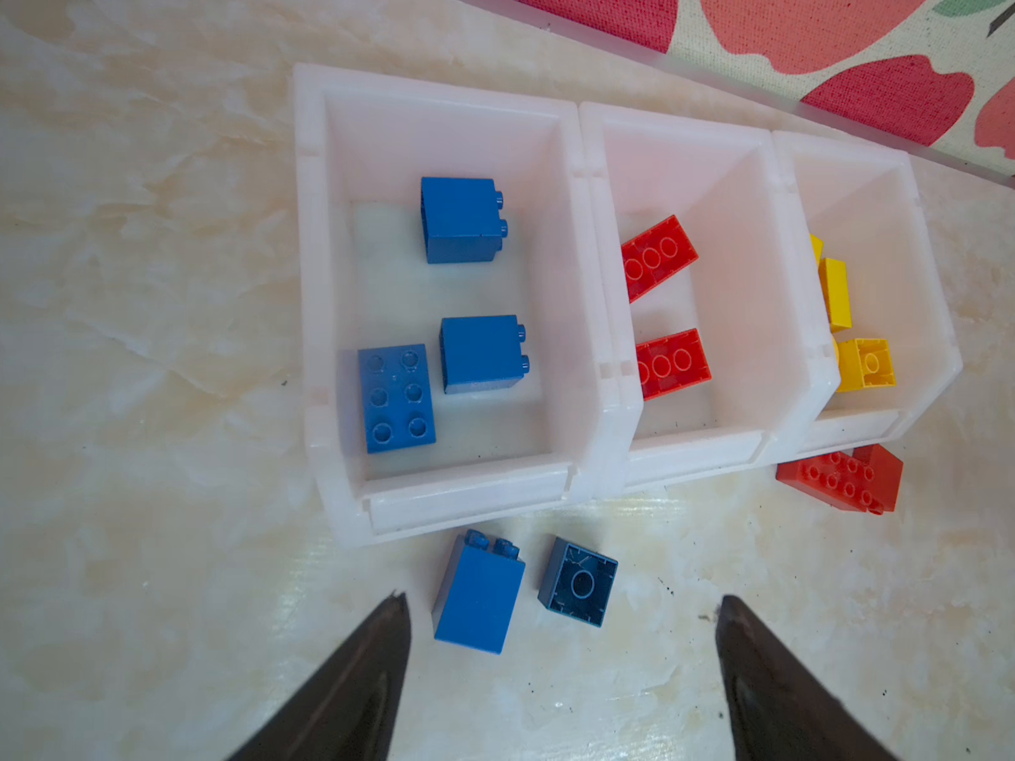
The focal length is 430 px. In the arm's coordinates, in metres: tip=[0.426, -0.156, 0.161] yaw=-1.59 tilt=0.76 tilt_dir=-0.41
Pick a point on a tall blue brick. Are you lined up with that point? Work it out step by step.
Tall blue brick: pixel (480, 602)
Going straight down, the gripper lands at: (481, 541)
Error right in the image ≈ -0.001 m
Error up in the image ≈ -0.024 m
Image right, in the arm's axes = (cos(yaw), sin(yaw)) = (cos(-1.59), sin(-1.59)) = (-0.019, -1.000)
Image up, in the arm's axes = (-sin(yaw), cos(yaw)) = (1.000, -0.019)
Move = error right · image right + error up · image up = -0.001 · (-0.019, -1.000) + (-0.024) · (1.000, -0.019) = (-0.024, 0.001) m
Goal = tip + move = (0.426, -0.156) + (-0.024, 0.001) = (0.402, -0.155) m
Distance to move = √((-0.024)² + 0.001²) = 0.024 m
Lined up (within 0.02 m)? 0.024 ≥ 0.02, so no
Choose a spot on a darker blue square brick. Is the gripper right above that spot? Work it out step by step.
Darker blue square brick: pixel (579, 583)
Going straight down, the gripper lands at: (481, 541)
Error right in the image ≈ 0.054 m
Error up in the image ≈ -0.024 m
Image right, in the arm's axes = (cos(yaw), sin(yaw)) = (cos(-1.59), sin(-1.59)) = (-0.019, -1.000)
Image up, in the arm's axes = (-sin(yaw), cos(yaw)) = (1.000, -0.019)
Move = error right · image right + error up · image up = 0.054 · (-0.019, -1.000) + (-0.024) · (1.000, -0.019) = (-0.025, -0.054) m
Goal = tip + move = (0.426, -0.156) + (-0.025, -0.054) = (0.401, -0.210) m
Distance to move = √((-0.025)² + (-0.054)²) = 0.060 m
Lined up (within 0.02 m)? 0.060 ≥ 0.02, so no
